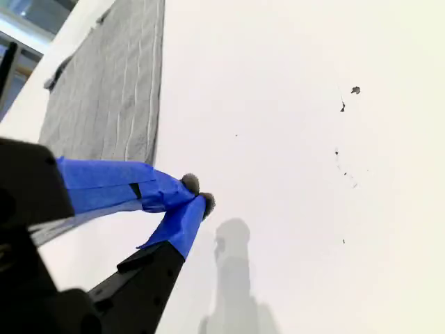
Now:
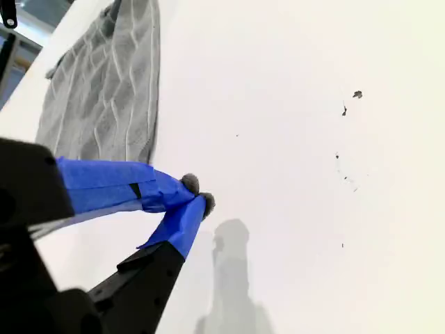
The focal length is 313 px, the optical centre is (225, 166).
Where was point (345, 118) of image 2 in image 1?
[343, 114]
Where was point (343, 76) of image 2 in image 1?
[340, 72]
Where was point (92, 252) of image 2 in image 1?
[95, 256]
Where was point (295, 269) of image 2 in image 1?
[296, 267]
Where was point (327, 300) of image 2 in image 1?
[330, 296]
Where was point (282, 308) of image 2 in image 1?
[285, 306]
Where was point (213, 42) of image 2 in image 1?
[211, 44]
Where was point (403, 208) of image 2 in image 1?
[403, 202]
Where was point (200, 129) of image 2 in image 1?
[200, 129]
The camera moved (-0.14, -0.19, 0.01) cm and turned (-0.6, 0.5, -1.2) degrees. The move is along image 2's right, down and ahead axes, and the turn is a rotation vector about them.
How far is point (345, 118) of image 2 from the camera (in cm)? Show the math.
Match in image 1: (343, 114)
Lens distortion: small
Corrected for the turn = (343, 114) rotated by (0.6, -0.5, 1.2) degrees = (341, 113)
Parallax in y = 113 - 118 = -5 px, too small to triangulate
Depth by eye ≈ 13.5 cm
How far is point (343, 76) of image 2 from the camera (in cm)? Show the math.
Match in image 1: (340, 72)
Lens distortion: small
Corrected for the turn = (340, 72) rotated by (0.6, -0.5, 1.2) degrees = (339, 71)
Parallax in y = 71 - 76 = -5 px, too small to triangulate
Depth by eye ≈ 14.2 cm
